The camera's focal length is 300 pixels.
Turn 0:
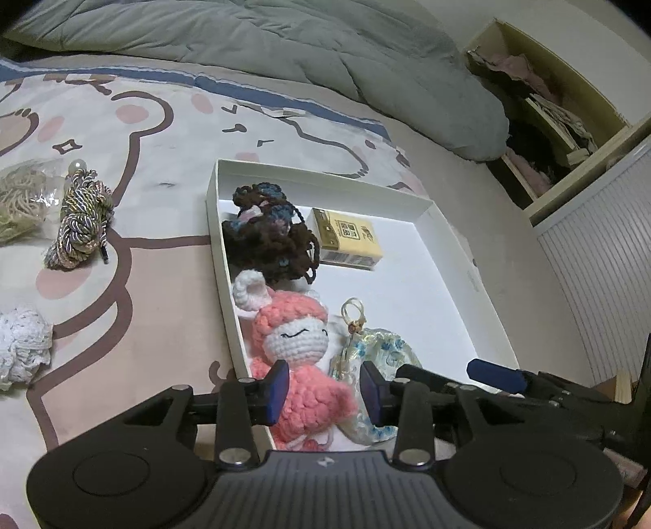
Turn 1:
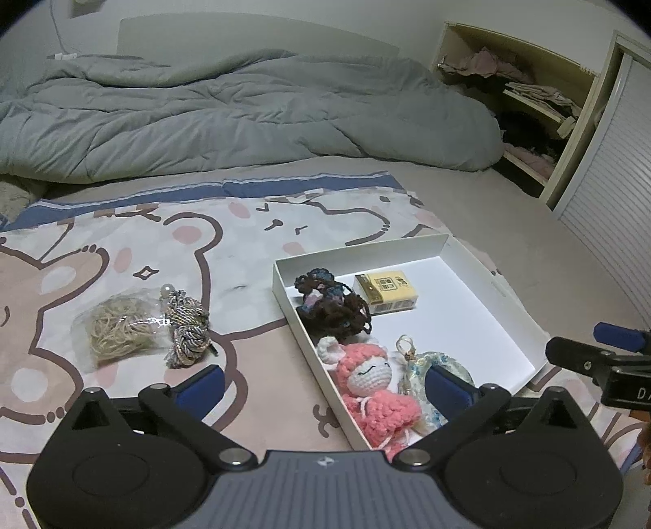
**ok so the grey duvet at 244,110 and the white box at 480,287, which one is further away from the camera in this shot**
grey duvet

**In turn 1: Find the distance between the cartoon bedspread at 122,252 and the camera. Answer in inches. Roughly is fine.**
14

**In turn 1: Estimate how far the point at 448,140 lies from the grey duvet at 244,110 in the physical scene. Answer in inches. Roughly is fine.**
26

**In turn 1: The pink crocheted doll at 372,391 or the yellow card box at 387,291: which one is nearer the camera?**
pink crocheted doll

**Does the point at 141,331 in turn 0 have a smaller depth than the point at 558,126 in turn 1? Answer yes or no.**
yes

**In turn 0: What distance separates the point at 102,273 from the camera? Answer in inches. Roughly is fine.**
7

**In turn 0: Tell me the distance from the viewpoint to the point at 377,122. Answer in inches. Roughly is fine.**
23

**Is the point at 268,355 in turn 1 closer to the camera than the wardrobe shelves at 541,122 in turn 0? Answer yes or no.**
yes

